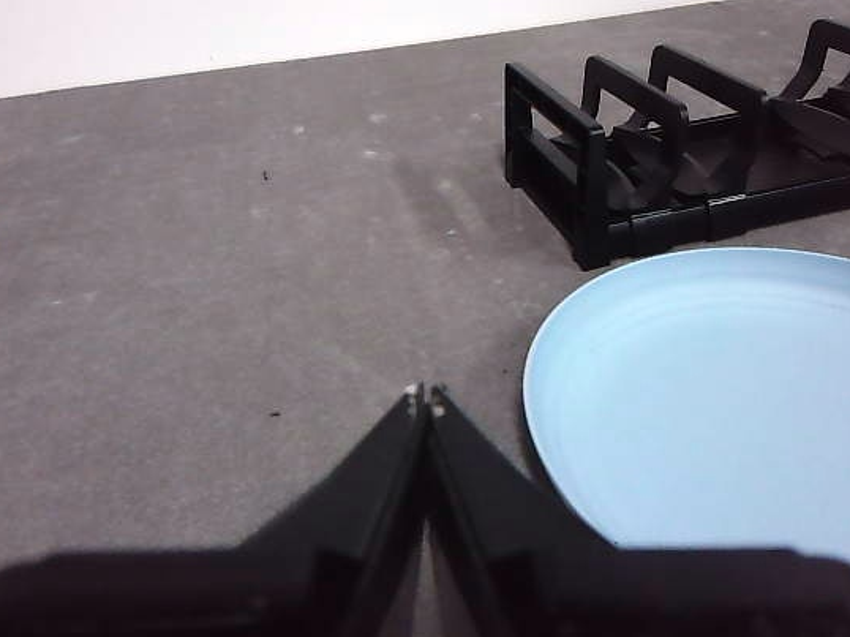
How much reach is still needed along the approach axis to get level with the plate rack seen at <713, 147>?
(1) 56 centimetres (2) 35 centimetres
-> (2) 35 centimetres
Which way should I jog the tool to line it up with the plate rack seen at <713, 147>, left or right?
(1) left (2) right
-> (2) right
How much distance separates the camera from the blue plate seen at <737, 416>?
(1) 57 centimetres (2) 14 centimetres (3) 28 centimetres (4) 115 centimetres
-> (3) 28 centimetres
